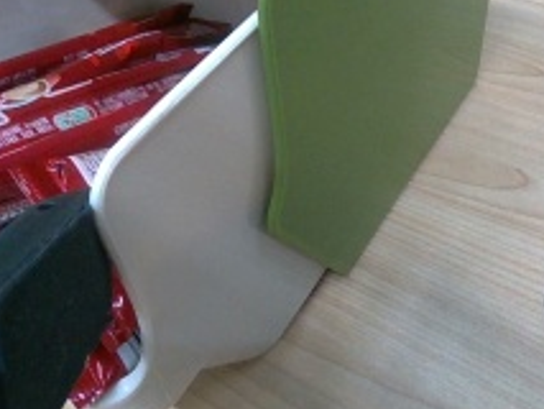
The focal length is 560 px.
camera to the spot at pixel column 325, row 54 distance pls ~12.3 cm.
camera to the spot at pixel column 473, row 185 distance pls ~21.6 cm.
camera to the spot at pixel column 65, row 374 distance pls ~7.8 cm.
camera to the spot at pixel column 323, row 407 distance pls ~17.3 cm.
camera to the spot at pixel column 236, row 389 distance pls ~18.0 cm.
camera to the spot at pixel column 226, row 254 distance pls ~12.3 cm.
